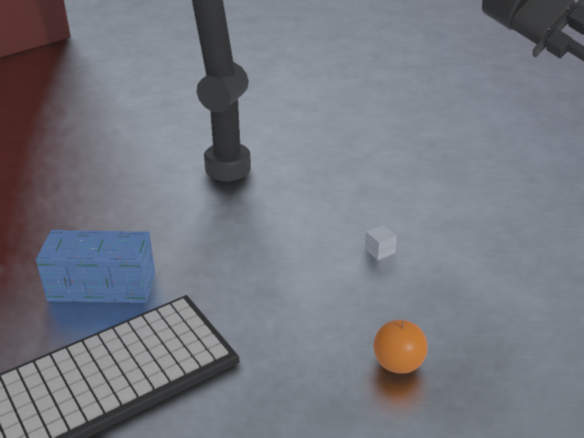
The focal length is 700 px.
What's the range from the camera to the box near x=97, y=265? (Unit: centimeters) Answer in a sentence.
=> It's about 86.2 centimeters away.
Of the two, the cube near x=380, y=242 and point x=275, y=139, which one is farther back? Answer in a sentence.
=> Point x=275, y=139 is the farther one.
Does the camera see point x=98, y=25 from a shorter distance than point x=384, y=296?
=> No.
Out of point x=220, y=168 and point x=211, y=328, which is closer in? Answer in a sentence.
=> The closer one is point x=211, y=328.
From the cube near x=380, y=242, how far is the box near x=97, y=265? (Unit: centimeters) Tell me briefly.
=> ~37.3 centimeters
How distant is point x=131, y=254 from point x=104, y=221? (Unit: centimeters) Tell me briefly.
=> Looks like 20.1 centimeters.
